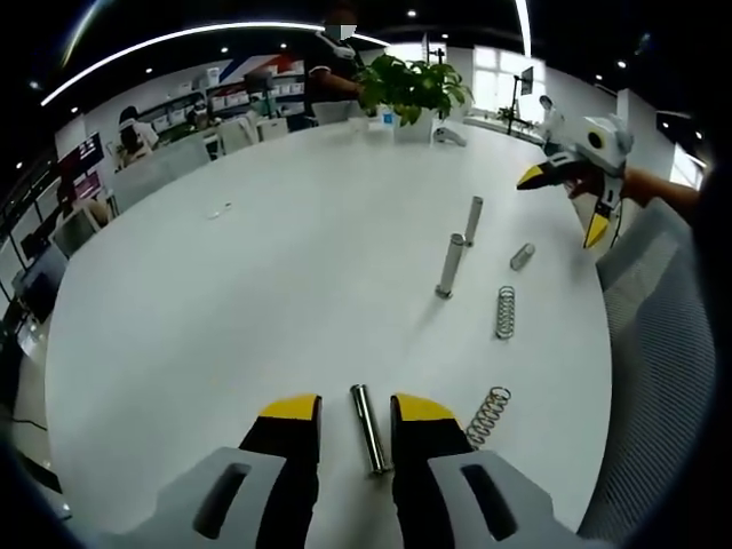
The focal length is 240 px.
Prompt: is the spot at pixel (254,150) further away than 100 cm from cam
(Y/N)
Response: N

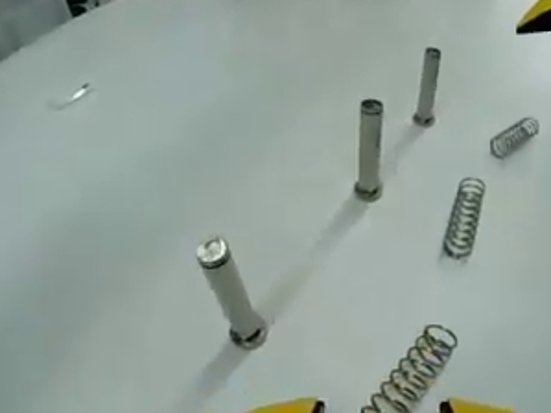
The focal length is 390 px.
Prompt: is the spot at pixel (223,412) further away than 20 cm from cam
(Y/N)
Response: N

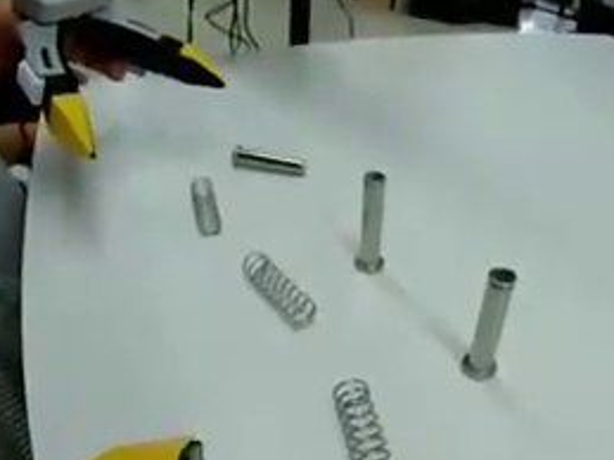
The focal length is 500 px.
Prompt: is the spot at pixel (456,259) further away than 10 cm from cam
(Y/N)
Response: Y

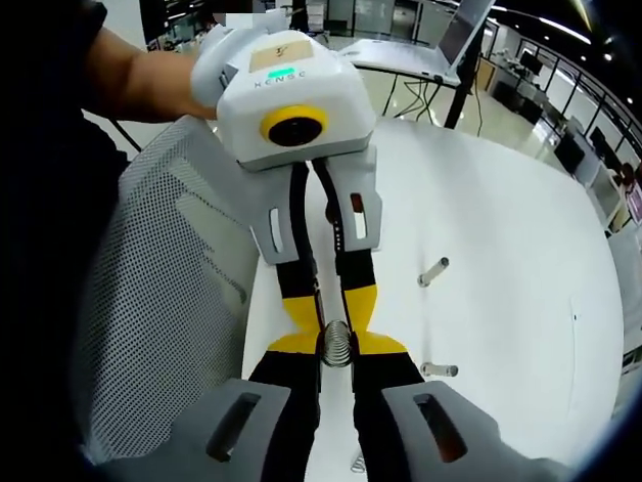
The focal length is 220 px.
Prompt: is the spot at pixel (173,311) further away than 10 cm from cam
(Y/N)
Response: Y

